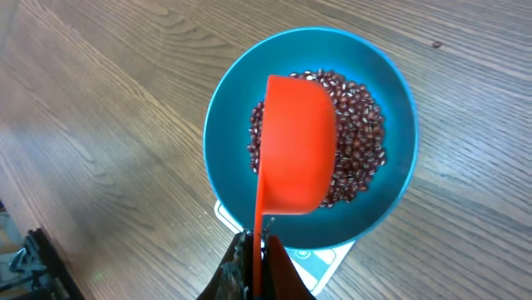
(1) Looking at this frame, how far are the fingertips from the scale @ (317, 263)?
Solution: 20.2 cm
(2) Measure the gap from the fingertips to the bowl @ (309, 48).
Solution: 17.8 cm
(3) Across and up/down, how far is the scoop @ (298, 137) from where the TCP is pointing?
Solution: Right by 1.2 cm / up by 3.5 cm
